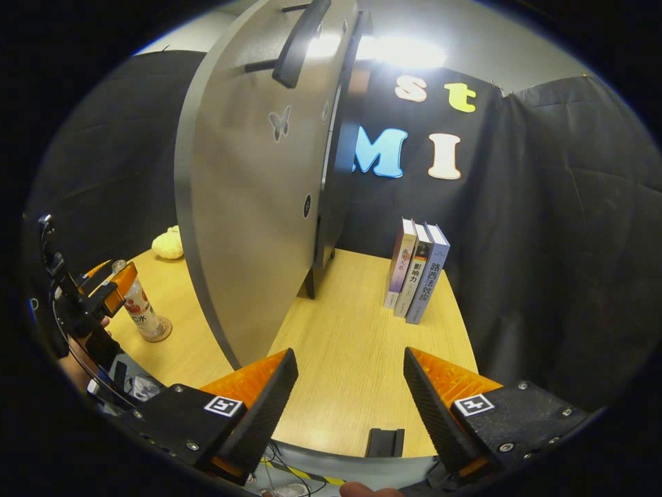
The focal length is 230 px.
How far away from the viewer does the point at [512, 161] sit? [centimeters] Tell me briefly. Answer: From the lens, the point at [512, 161] is about 68.3 cm away.
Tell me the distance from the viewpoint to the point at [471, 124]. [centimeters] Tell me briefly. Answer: Relative to the camera, the point at [471, 124] sits at a depth of 81.1 cm.
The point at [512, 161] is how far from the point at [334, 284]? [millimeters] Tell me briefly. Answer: Between the point at [334, 284] and the point at [512, 161], the distance is 1003 mm.
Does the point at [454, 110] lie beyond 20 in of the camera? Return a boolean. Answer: true
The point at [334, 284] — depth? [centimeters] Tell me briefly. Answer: The camera is separated from the point at [334, 284] by 65.6 cm.
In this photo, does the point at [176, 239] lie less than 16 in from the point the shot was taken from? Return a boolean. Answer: false
